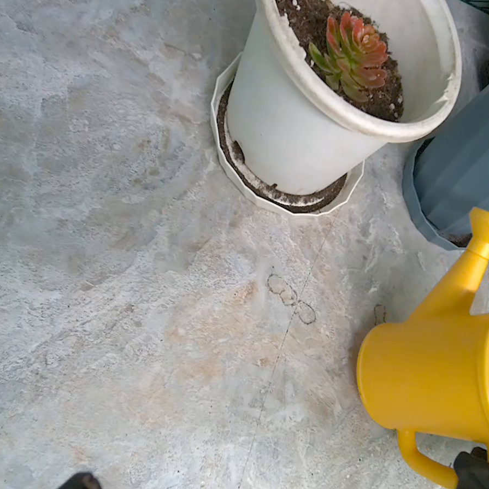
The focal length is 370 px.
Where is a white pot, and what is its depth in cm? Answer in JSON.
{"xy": [303, 135], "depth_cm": 26.7}
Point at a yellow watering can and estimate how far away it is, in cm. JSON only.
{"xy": [448, 369], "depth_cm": 26.2}
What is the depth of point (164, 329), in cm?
29.8
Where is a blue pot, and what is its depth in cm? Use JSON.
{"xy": [463, 174], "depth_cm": 35.9}
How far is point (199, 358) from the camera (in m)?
0.306
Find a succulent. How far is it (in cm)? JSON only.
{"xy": [358, 51], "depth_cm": 27.8}
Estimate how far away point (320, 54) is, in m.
0.279
